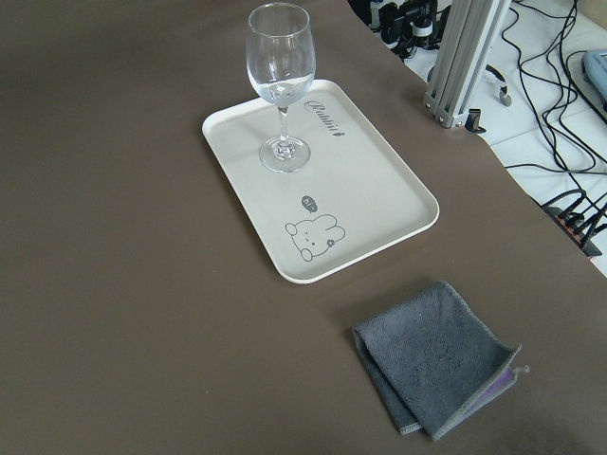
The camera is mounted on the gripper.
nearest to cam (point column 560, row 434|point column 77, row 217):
Point column 560, row 434
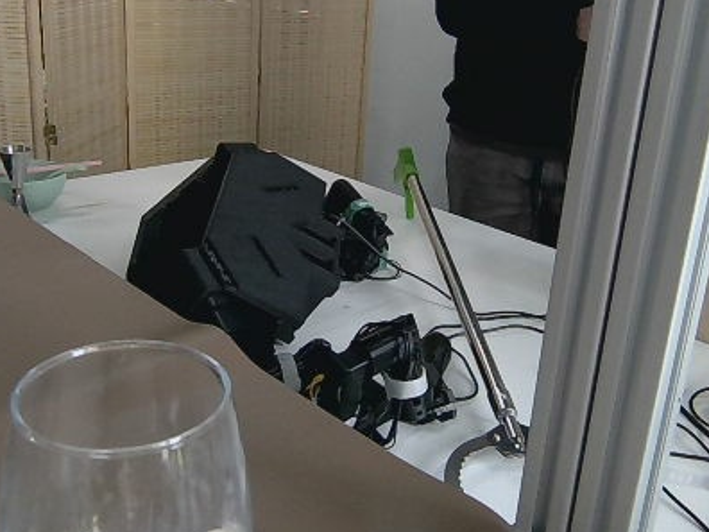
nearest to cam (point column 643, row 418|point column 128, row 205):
Point column 643, row 418
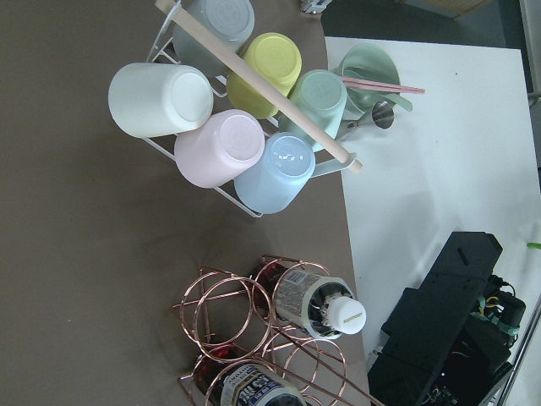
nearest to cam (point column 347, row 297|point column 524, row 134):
Point column 347, row 297
